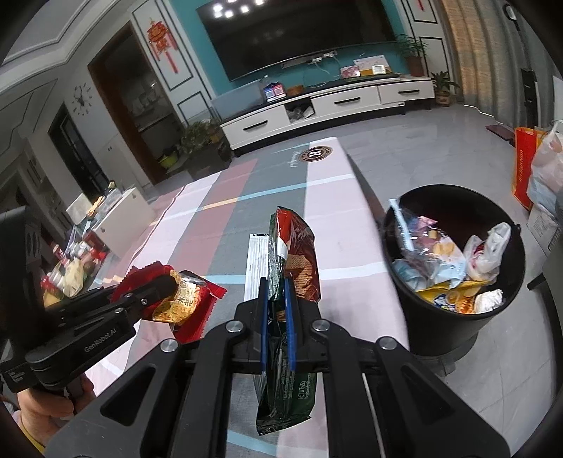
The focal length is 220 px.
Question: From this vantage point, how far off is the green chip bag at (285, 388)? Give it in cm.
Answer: 8.7 cm

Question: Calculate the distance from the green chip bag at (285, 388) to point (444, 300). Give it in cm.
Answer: 25.2 cm

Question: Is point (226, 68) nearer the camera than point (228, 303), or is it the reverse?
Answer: point (228, 303)

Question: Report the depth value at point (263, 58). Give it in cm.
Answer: 152.1 cm

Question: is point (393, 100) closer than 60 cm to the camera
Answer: no

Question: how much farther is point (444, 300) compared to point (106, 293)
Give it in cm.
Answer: 6.9 cm

